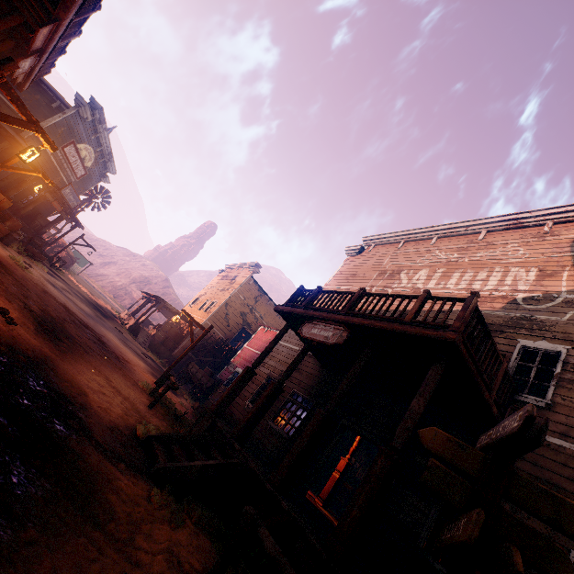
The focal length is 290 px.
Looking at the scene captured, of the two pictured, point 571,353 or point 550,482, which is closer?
point 550,482

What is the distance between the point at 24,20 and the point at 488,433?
38.2 ft

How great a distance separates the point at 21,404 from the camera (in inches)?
144

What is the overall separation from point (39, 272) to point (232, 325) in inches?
640

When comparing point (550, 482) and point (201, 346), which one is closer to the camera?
point (550, 482)

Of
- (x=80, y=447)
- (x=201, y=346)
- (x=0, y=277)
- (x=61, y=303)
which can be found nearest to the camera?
(x=80, y=447)

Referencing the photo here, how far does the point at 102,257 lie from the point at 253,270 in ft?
218

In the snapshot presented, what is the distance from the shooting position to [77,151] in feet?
66.3

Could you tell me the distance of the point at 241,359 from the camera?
71.7ft

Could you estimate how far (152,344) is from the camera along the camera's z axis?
24862 mm

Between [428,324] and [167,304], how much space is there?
23629 millimetres

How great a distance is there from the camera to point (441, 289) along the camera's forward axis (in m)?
10.7

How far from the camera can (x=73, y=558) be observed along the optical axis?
93.1 inches

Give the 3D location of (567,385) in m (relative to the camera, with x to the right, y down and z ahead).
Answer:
(6.04, 2.12, 6.34)

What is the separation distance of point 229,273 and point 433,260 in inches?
1035

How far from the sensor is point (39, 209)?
22466mm

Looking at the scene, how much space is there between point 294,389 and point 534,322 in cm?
783

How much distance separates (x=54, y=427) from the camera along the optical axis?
381 centimetres

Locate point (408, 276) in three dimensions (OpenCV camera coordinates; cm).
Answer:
(515, -43, 1250)

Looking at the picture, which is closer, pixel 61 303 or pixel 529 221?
pixel 529 221

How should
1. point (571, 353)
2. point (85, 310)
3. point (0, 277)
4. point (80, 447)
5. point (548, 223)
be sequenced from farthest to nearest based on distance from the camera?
1. point (85, 310)
2. point (548, 223)
3. point (0, 277)
4. point (571, 353)
5. point (80, 447)

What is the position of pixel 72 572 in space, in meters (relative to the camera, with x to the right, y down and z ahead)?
(-1.65, 2.20, 2.26)

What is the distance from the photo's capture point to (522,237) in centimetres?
1030
